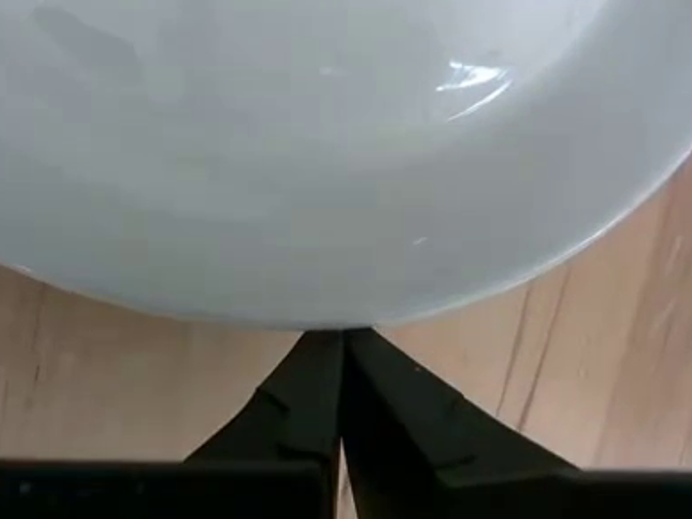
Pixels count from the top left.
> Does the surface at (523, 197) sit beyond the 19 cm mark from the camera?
no
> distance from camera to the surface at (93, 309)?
around 8.8 cm
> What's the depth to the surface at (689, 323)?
around 17.2 cm
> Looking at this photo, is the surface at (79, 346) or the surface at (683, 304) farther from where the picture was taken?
the surface at (683, 304)
